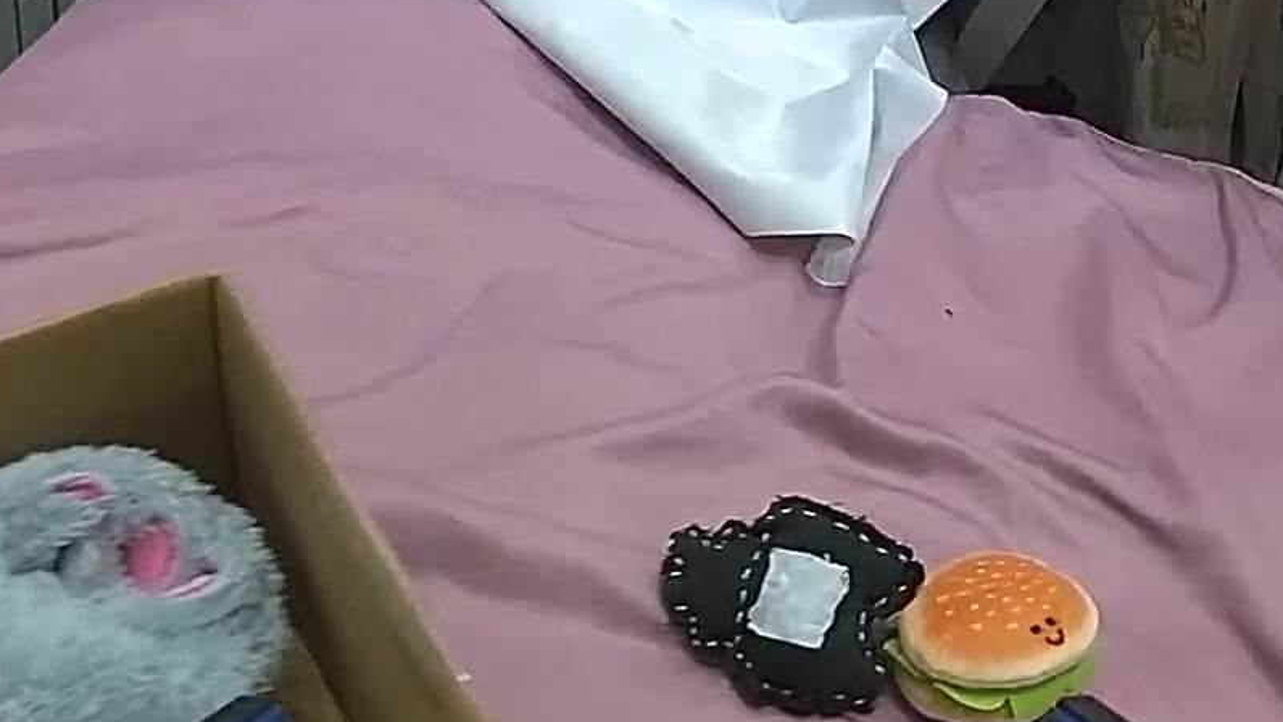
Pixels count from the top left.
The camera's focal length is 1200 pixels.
Question: A crop window starts centred on the image; to move it farther from the grey plush toy near (68, 609), should it slide right or left?
Answer: Right.

Question: If a flashlight at the black felt toy near (784, 601) were aimed straight at the grey plush toy near (68, 609), which way across the photo would its beam point, left or right?
Answer: Left.

Question: Does dragging the pink bed cover near (1224, 398) leftward take it away from the middle of the image?
Answer: No.

